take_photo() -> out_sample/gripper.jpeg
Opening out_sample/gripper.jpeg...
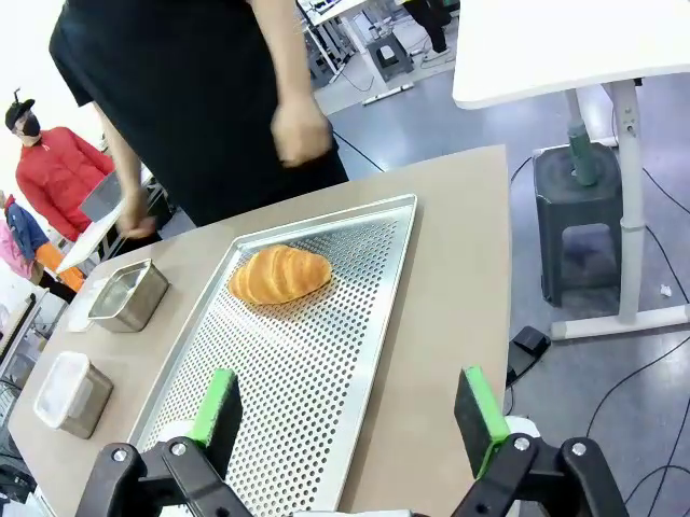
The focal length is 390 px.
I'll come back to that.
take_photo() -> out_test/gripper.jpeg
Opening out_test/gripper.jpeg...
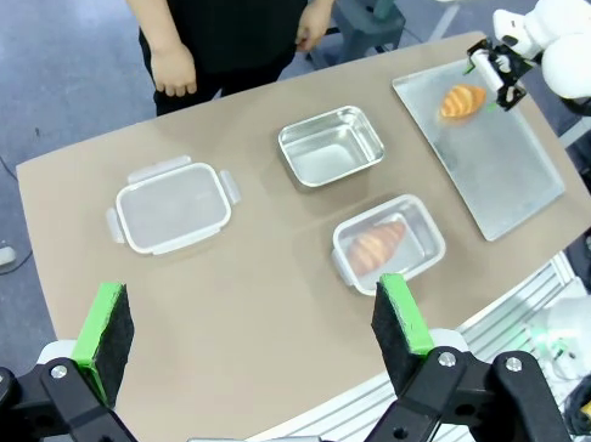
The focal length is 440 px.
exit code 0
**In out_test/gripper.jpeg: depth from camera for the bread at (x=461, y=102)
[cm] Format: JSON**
{"answer_cm": 89.4}

